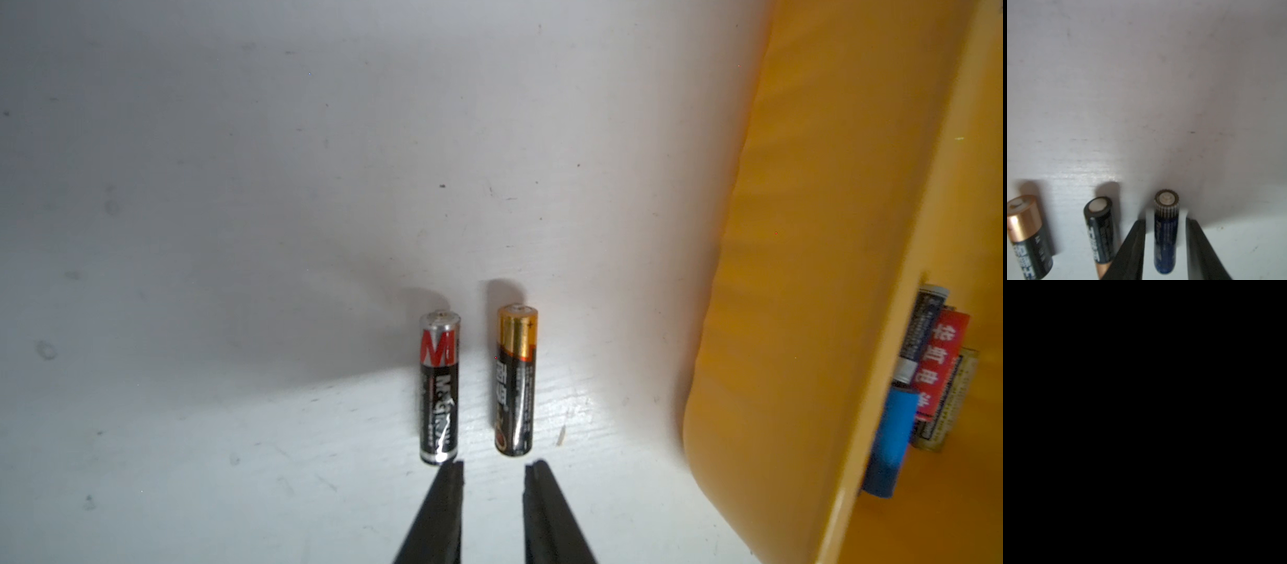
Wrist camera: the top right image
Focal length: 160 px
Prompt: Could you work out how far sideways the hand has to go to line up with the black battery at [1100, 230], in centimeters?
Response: 3.1 cm to the left

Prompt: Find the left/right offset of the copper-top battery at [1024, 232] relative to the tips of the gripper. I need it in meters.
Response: 0.069 m to the left

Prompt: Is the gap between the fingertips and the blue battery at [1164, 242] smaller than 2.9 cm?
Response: yep

